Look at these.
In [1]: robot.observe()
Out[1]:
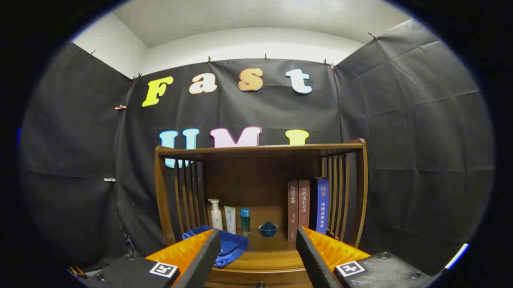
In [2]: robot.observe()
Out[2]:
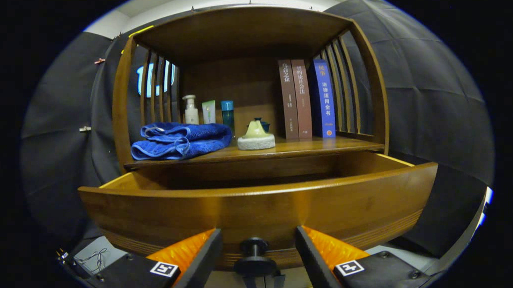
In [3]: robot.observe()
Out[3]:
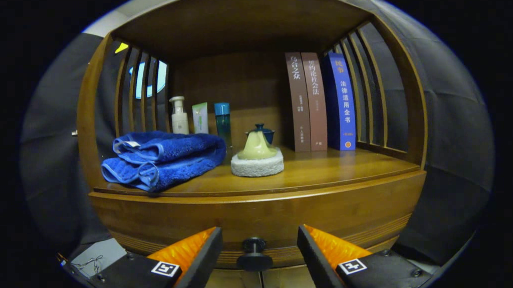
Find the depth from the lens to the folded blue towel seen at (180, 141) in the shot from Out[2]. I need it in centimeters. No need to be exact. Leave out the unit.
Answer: 26
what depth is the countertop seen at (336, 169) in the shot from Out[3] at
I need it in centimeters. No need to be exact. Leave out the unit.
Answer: 19
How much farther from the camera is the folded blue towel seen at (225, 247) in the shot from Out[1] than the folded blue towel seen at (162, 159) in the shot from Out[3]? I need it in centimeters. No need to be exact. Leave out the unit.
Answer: 20
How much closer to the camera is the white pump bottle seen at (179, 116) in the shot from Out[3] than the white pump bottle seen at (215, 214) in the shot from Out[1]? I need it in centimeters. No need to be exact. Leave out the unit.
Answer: 18
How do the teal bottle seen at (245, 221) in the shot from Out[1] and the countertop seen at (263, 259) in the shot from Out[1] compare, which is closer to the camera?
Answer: countertop
